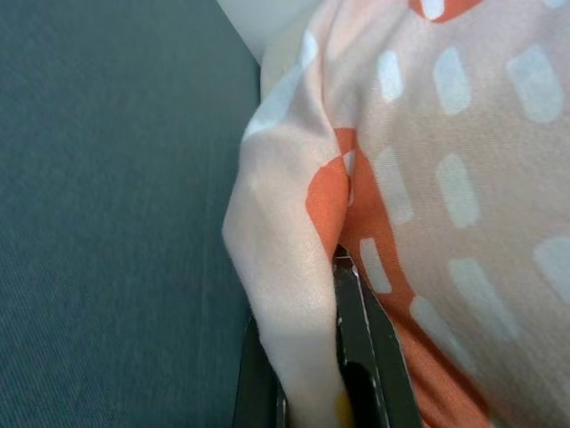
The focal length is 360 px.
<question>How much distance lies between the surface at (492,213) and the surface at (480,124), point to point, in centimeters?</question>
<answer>Estimated: 2.0 cm.</answer>
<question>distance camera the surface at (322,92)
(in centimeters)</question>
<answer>I'd say 10.7 cm.</answer>
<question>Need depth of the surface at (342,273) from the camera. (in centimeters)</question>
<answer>Its depth is about 7.7 cm.</answer>
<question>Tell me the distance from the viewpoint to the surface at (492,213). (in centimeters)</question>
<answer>Somewhere near 7.2 cm.</answer>
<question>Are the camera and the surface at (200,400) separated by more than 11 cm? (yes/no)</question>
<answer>yes</answer>
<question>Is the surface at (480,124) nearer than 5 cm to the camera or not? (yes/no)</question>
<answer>no</answer>
